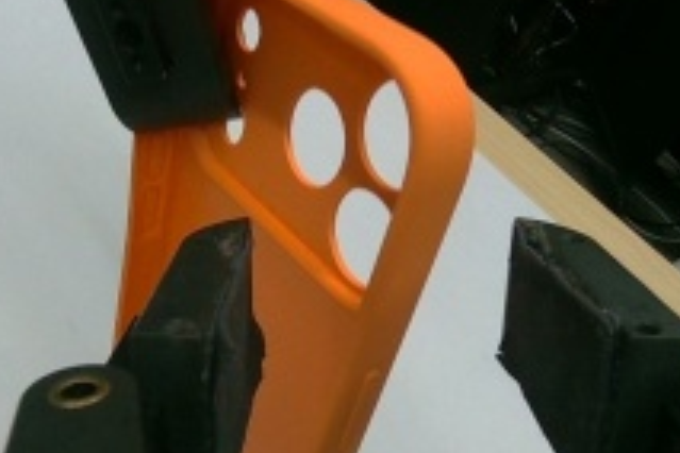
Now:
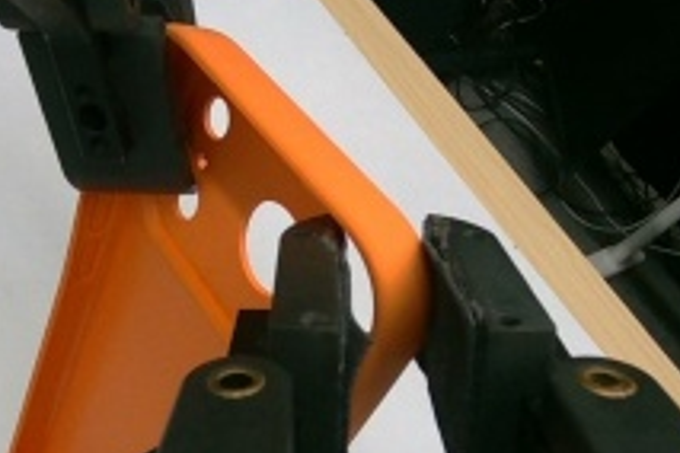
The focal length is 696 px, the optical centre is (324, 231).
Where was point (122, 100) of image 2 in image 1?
moved
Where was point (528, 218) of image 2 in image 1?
[589, 216]
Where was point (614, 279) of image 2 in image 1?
out of view
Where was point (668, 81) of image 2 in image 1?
out of view
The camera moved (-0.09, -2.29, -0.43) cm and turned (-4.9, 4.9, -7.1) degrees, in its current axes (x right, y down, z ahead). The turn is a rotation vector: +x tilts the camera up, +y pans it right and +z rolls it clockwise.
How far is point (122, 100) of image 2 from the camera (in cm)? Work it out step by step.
Same point in image 1: it moved, so can't triangulate
Depth by eye ≈ 12.0 cm
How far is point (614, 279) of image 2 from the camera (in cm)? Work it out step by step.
Same point in image 1: out of view, so can't triangulate
Depth by eye ≈ 170.2 cm
